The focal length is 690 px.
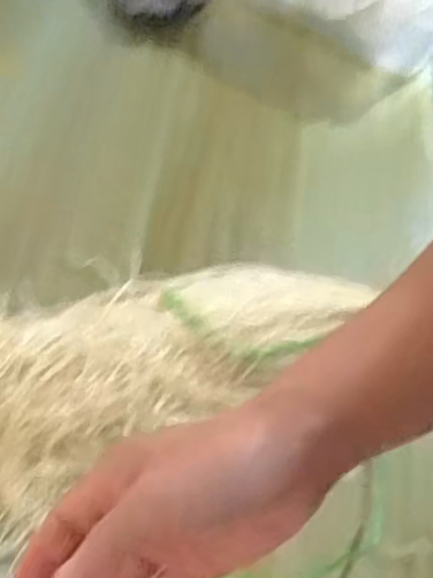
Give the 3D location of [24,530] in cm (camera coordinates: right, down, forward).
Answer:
(-13.4, 16.7, 49.0)

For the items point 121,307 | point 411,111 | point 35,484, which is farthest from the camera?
point 411,111

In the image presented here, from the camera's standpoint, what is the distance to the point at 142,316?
556mm

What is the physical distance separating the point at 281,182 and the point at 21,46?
353 millimetres

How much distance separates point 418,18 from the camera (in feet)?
2.321

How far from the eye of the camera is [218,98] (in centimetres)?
72.9

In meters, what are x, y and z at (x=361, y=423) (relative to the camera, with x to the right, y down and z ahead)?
(0.060, 0.055, 0.298)

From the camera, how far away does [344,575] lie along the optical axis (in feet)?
1.657

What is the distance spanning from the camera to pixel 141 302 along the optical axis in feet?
1.887

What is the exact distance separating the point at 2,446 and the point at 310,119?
0.449 meters

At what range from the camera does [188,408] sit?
0.529 meters

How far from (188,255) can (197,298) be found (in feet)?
0.687

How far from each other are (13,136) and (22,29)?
0.151m

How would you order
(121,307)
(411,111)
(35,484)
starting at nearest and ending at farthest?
(35,484) < (121,307) < (411,111)

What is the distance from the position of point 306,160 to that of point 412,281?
454mm

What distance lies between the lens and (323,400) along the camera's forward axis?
0.291 m

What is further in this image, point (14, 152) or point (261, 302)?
point (14, 152)

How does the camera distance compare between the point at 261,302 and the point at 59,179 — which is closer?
the point at 261,302

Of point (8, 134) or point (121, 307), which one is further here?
point (8, 134)

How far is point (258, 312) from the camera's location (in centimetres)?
56.0

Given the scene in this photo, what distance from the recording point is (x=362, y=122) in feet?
2.383

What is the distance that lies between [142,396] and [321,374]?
0.238 metres

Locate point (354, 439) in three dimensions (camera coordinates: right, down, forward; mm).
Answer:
(57, 62, 300)
